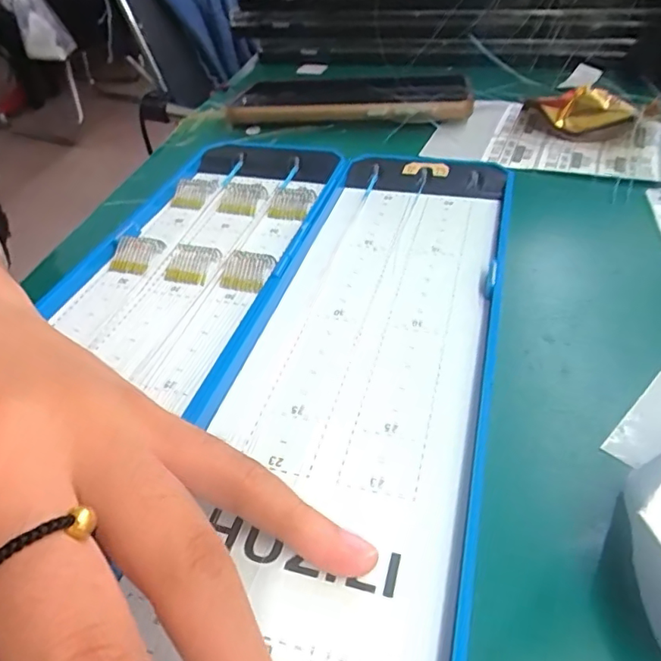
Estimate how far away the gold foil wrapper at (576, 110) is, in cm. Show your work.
Opposite edges: (527, 101), (637, 112)
Physical span ≈ 6.5 cm
Span in the image = sqrt((637 - 527)^2 + (112 - 101)^2) = 111 px
Focal length ≈ 540 px
Distance = focal length * physical span / span in the image = 540 * 6.5 / 111 = 31.6 cm
